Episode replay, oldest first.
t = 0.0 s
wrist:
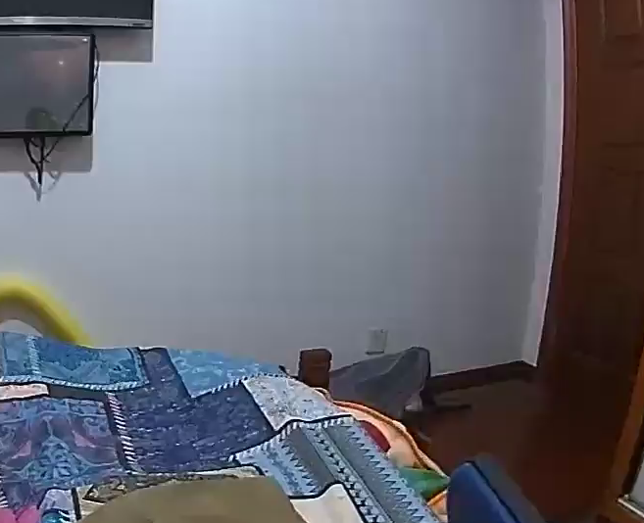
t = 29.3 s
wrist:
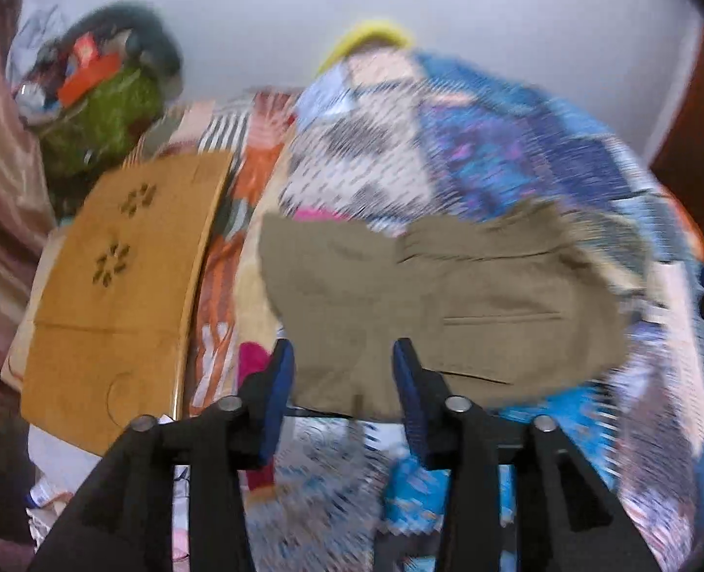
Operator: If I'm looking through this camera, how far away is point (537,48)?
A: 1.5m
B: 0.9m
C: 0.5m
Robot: B
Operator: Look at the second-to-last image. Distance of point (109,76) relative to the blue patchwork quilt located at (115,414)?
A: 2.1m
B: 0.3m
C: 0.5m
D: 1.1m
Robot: D
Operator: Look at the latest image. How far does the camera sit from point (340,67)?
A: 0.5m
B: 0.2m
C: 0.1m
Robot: A
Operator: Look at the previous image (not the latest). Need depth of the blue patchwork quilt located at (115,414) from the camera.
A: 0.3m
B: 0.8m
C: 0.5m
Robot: B
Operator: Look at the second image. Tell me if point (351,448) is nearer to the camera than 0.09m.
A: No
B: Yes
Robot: A
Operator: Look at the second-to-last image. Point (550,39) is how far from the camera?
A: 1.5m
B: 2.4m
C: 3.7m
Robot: B
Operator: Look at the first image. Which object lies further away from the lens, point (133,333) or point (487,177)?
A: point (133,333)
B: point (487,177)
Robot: B
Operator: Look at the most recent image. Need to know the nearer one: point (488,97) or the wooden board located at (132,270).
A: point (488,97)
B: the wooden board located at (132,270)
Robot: B
